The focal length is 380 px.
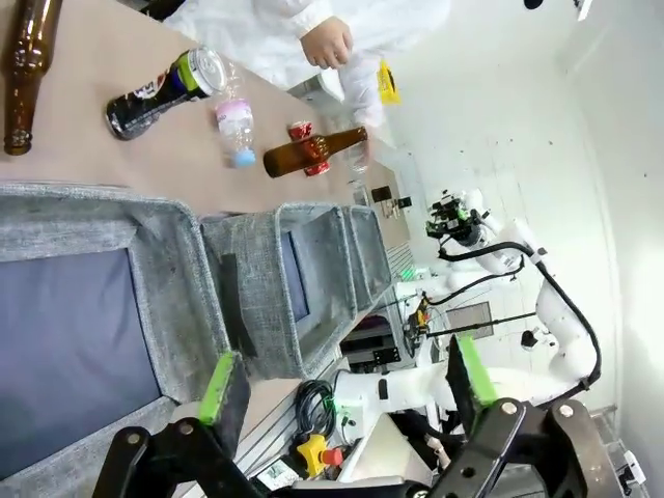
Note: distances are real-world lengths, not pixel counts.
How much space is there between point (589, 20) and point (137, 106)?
128.34 inches

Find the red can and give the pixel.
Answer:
(302, 131)

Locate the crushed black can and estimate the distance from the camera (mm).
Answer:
(167,92), 321 mm

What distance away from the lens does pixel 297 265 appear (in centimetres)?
67.7

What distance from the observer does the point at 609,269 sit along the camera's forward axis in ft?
9.269

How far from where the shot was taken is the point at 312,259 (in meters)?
0.693

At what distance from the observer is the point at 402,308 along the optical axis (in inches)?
80.29

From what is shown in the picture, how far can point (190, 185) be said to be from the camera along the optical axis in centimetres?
46.0

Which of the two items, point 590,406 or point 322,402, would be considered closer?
point 322,402

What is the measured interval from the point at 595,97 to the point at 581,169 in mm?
688

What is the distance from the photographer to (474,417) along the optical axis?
9.9cm

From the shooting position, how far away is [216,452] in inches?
3.44

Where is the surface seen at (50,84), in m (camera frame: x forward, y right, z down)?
(0.266, -0.276, -0.166)

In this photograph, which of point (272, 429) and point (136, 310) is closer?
point (136, 310)

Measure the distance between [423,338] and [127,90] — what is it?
2194 millimetres

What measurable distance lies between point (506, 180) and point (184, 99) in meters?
3.371

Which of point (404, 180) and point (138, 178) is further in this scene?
point (404, 180)

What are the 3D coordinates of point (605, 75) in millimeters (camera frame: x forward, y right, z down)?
(2232, 2227, -1465)

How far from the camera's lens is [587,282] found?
292.9cm
